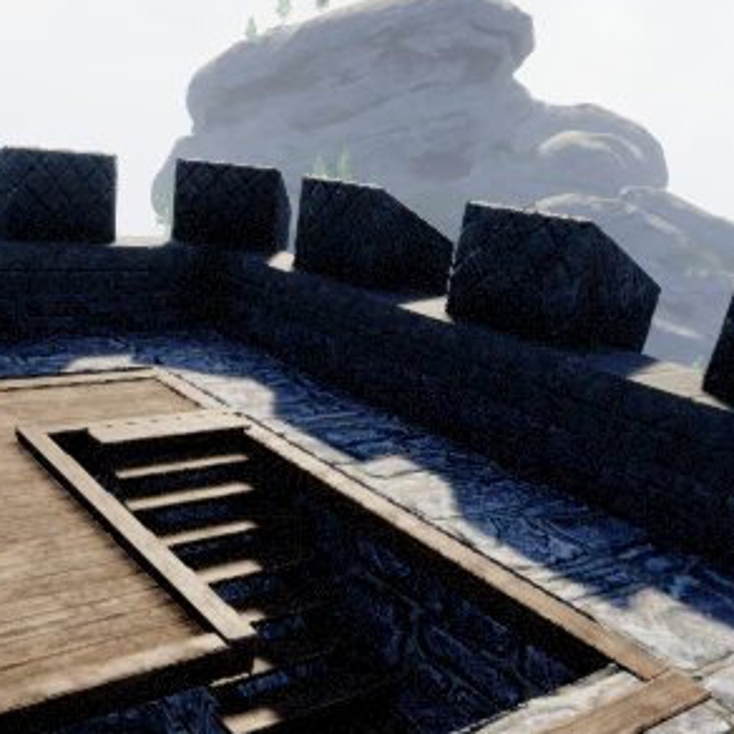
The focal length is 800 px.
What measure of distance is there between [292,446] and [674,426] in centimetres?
287

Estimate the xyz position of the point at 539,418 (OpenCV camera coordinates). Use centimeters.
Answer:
(138, 46, 692)

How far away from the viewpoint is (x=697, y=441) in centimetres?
594

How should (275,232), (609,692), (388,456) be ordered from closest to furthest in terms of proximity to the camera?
(609,692)
(388,456)
(275,232)

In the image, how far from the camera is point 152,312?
10.3 metres

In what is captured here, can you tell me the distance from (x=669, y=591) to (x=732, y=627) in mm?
433

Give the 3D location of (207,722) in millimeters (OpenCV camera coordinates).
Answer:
(-1827, 4104, 8627)

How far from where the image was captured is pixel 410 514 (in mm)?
5951

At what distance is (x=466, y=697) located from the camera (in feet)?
18.3

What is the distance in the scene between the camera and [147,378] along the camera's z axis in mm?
8217

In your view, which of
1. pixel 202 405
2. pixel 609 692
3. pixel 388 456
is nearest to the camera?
pixel 609 692

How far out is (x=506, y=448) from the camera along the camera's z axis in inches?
283

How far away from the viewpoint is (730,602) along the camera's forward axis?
17.3 feet

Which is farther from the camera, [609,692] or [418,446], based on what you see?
[418,446]

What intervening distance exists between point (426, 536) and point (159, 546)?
1842 millimetres

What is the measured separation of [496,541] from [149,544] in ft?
7.94

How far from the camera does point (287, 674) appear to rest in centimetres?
729

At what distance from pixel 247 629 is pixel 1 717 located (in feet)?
4.25

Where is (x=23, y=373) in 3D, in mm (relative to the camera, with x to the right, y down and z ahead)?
(-3460, 43, 7876)

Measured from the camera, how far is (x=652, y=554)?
5.83 m

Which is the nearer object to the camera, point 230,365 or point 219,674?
point 219,674

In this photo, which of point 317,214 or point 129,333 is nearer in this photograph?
point 317,214

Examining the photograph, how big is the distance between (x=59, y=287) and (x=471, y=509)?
5.80m
